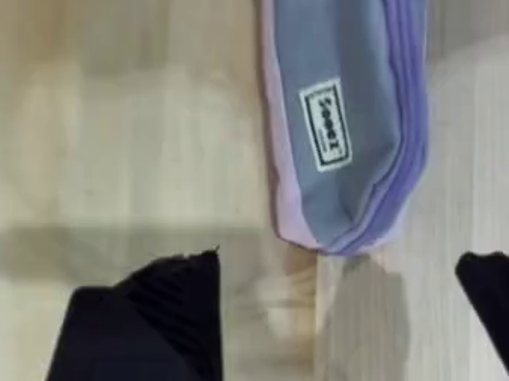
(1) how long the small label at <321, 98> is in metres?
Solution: 0.039 m
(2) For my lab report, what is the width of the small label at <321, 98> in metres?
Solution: 0.018 m
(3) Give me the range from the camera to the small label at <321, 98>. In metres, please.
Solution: 0.255 m
